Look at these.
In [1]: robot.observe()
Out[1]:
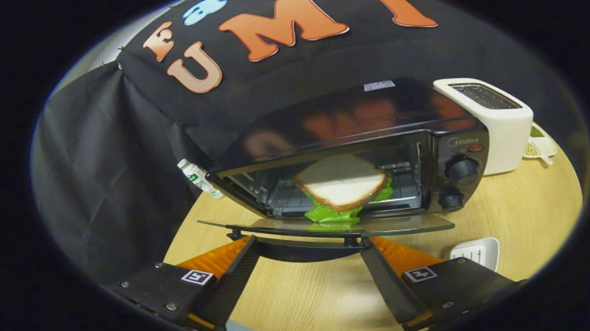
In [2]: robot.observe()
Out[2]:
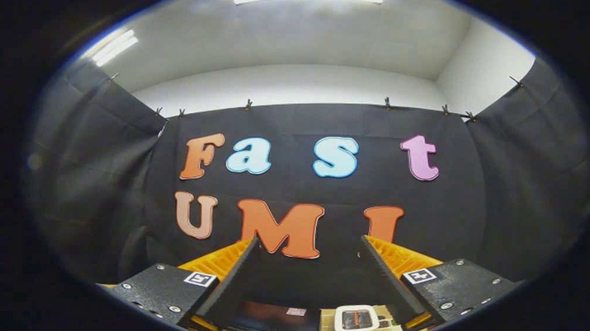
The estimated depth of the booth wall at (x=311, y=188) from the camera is 0.862 meters.
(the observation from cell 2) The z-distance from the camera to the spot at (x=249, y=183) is 0.918 meters.
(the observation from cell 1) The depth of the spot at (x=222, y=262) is 0.104 meters.
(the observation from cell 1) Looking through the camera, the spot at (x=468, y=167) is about 0.128 meters away.
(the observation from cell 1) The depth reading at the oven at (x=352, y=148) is 0.185 meters.
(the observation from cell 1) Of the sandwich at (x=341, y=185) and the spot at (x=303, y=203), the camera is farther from the spot at (x=303, y=203).
